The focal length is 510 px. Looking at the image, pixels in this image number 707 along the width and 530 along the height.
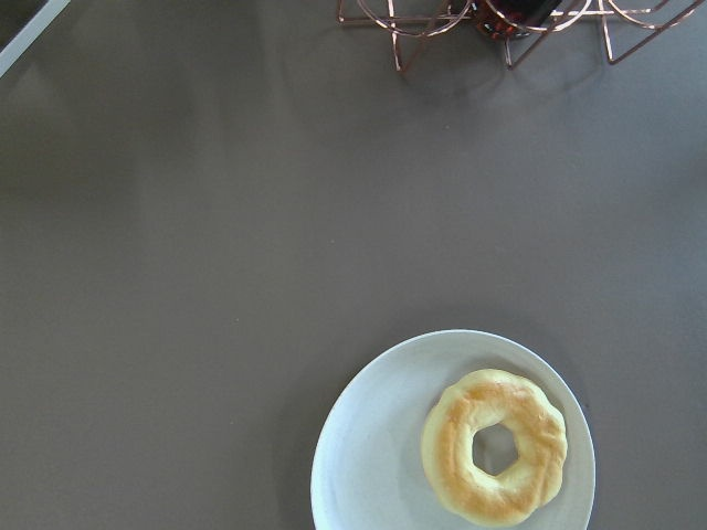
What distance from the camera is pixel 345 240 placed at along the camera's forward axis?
37.7 cm

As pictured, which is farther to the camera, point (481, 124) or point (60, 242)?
point (481, 124)

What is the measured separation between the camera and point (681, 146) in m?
0.423

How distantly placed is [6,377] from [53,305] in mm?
54

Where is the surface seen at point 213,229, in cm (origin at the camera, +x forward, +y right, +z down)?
(36.3, -9.9, -2.8)

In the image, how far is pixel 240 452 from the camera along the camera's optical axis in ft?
1.156

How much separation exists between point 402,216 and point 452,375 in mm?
123

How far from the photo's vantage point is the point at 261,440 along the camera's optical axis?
0.355m

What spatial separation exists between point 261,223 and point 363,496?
20.6 centimetres

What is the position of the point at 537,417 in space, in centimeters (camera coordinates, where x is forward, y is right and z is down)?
(36.5, 13.0, 10.7)

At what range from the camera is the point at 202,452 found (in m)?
0.349

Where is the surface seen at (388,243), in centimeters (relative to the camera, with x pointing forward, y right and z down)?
(38.1, 2.5, -1.8)

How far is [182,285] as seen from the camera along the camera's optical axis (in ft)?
1.171

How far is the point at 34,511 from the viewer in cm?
33.0

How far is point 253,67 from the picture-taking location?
1.240ft

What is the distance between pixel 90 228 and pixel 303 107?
172 mm

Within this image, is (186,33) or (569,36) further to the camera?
(569,36)

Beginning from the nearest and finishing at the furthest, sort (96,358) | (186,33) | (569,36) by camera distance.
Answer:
(96,358), (186,33), (569,36)

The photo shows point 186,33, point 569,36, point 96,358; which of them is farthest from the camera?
point 569,36

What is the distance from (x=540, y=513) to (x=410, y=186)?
25.9 cm

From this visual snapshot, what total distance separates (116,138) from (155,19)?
3.65 inches

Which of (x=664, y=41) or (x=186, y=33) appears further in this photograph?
(x=664, y=41)

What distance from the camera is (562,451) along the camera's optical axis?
1.204 feet
